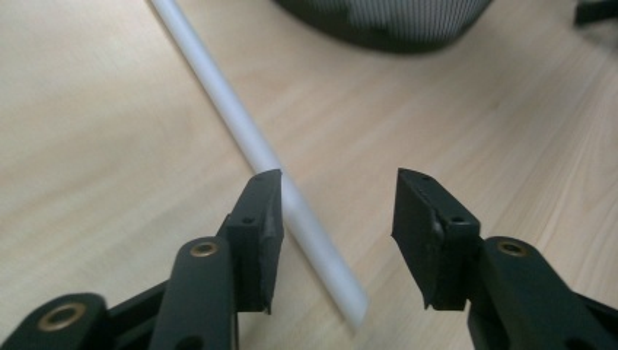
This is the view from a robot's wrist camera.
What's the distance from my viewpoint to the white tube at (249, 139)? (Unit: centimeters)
Around 15.3 centimeters.
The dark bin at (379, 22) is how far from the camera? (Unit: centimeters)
Around 20.0 centimeters.
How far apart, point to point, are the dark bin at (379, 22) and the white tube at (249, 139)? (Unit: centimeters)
Around 11.8 centimeters.
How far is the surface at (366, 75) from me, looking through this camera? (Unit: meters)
Around 0.205 meters.
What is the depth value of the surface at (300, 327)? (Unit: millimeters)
Around 119 millimeters.
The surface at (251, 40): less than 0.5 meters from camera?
Yes.
